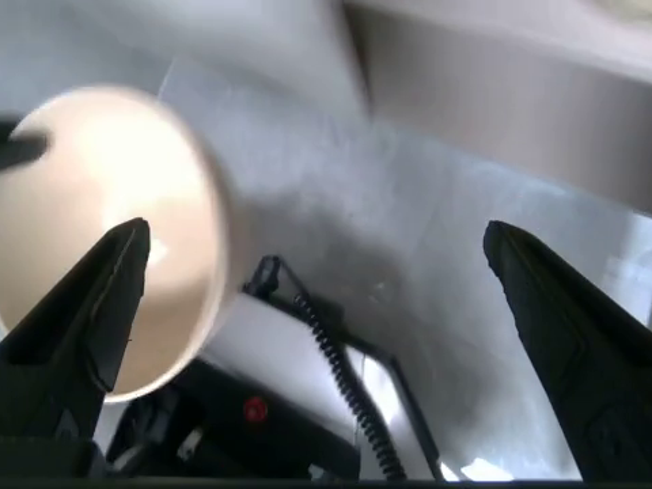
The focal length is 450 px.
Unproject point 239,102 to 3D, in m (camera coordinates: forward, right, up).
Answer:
(0.786, -0.155, 0.255)

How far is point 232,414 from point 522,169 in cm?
45.8

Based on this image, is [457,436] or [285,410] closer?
[285,410]

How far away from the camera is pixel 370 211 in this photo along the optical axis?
0.730 metres

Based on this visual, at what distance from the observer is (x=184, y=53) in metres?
0.624

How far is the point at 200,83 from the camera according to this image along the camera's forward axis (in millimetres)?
804

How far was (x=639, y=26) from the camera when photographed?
0.979 ft

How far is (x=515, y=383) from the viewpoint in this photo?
67.2 cm

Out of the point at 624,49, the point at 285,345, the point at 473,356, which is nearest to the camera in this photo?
the point at 624,49

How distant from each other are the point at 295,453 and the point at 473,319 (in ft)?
1.109

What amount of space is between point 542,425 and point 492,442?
0.240 ft

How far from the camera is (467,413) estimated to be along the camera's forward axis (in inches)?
27.01

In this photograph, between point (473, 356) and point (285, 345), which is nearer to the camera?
point (285, 345)

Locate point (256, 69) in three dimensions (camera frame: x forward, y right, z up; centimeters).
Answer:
(56.3, -9.0, 22.4)

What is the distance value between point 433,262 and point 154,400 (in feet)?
1.471

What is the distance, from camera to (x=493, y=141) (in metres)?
0.563

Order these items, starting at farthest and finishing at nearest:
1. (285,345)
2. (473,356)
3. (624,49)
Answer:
1. (473,356)
2. (285,345)
3. (624,49)

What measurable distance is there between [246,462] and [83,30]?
0.650 metres

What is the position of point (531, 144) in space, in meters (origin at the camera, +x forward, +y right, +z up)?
(0.547, 0.241, 0.118)

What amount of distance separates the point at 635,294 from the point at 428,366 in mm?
294

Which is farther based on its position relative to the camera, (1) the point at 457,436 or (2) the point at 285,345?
(1) the point at 457,436

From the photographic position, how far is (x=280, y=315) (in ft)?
1.649

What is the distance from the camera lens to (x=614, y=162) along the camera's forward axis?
52.8 cm
